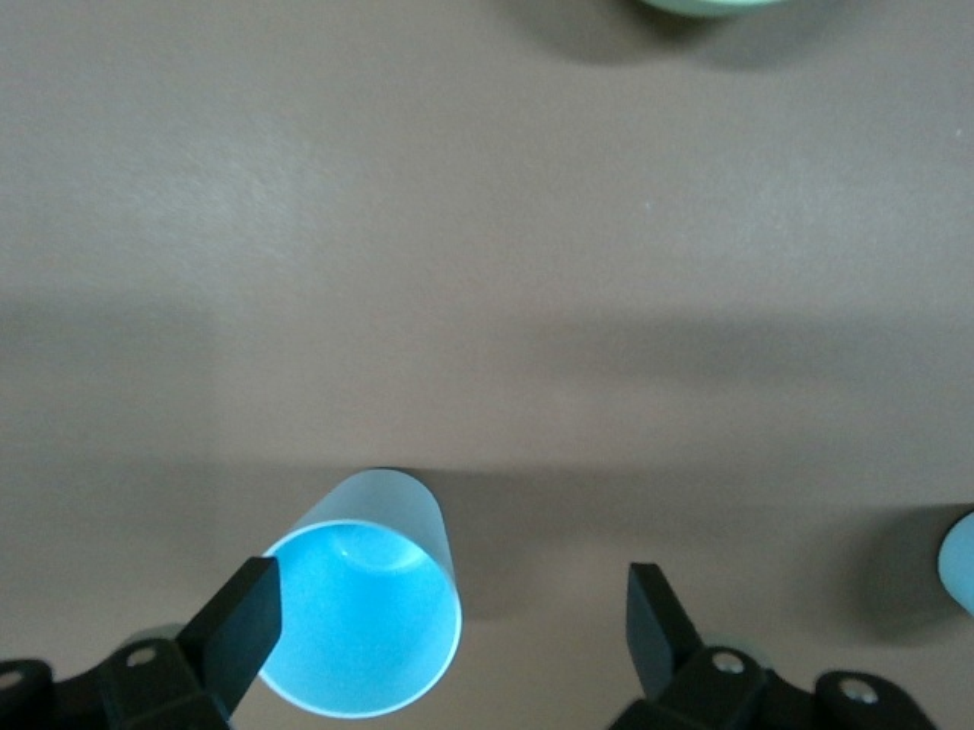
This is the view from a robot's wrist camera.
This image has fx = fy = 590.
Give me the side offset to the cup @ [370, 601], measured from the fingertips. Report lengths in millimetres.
left: 44 mm
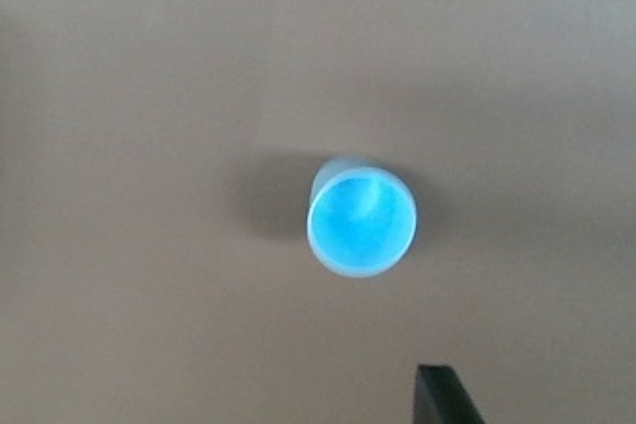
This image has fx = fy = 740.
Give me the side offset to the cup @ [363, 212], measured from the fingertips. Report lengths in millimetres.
right: 105 mm
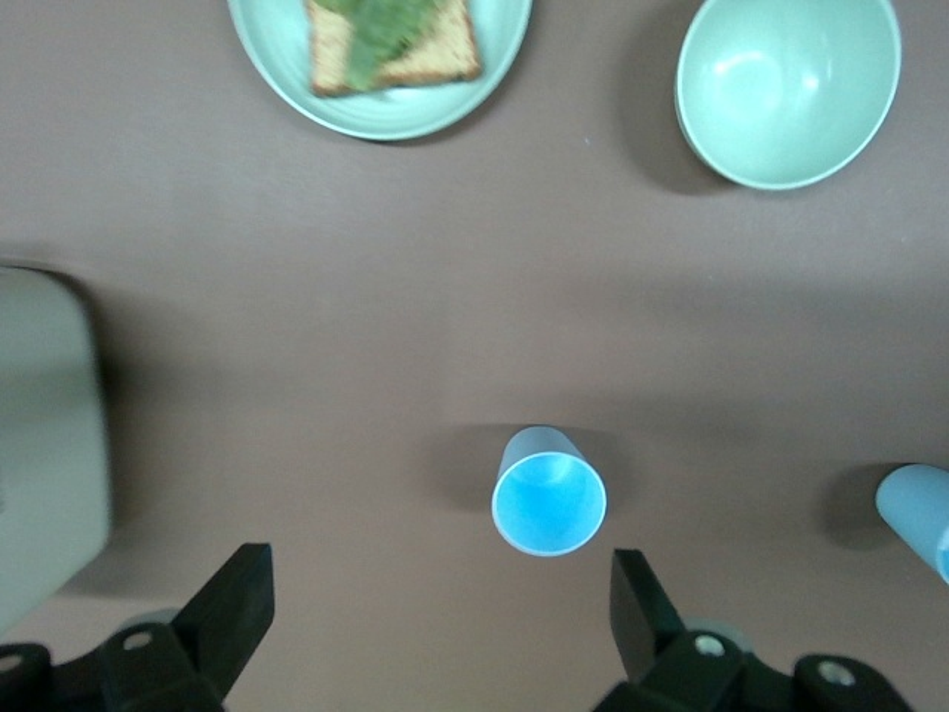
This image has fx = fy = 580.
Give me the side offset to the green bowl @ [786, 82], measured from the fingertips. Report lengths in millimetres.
right: 220 mm
